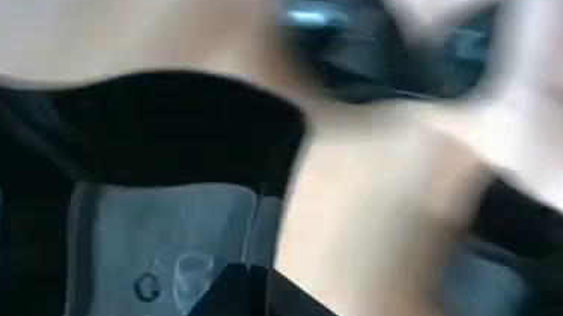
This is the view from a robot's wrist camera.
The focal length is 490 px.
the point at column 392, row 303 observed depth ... 26.5cm
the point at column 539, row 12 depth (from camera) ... 41.4cm
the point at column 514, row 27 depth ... 39.6cm
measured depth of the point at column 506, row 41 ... 38.7cm
